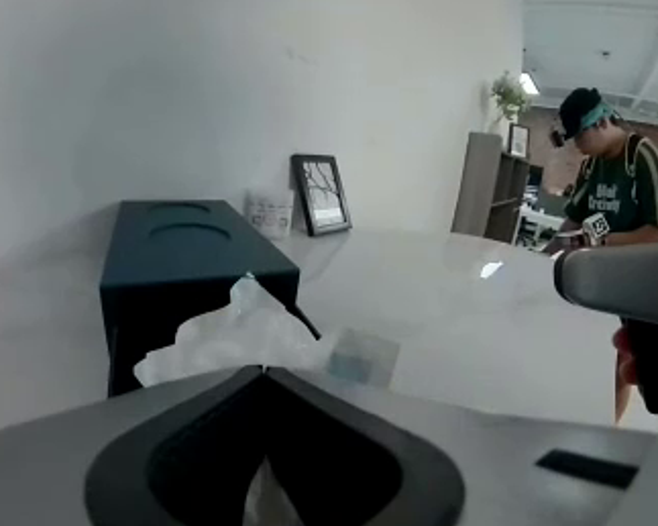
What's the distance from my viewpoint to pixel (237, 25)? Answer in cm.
approximately 35.6 centimetres

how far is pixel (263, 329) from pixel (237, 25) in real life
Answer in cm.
approximately 44.7 centimetres

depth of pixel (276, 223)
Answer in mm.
approximately 487 millimetres

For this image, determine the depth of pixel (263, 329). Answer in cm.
approximately 13.8 centimetres

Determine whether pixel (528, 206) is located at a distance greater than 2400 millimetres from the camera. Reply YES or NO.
YES

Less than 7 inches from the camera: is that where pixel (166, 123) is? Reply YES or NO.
NO

